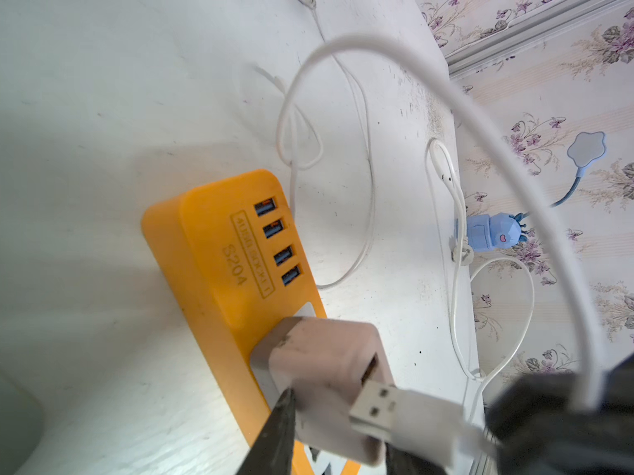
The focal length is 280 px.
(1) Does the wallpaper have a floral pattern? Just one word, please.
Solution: Yes
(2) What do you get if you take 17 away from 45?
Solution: 28
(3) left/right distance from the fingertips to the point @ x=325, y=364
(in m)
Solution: left 0.005
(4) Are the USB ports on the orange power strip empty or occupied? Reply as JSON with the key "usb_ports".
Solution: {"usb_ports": "empty"}
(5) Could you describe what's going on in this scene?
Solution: A dark gripper is close to a pale charger block and a white cable's plug, above an orange power strip lying on a white surface. More white cables trail across the surface, and a blue lamp with a cartoonish base stands near a wall with floral wallpaper.
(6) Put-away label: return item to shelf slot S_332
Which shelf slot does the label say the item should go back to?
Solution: Shelf slot S_332
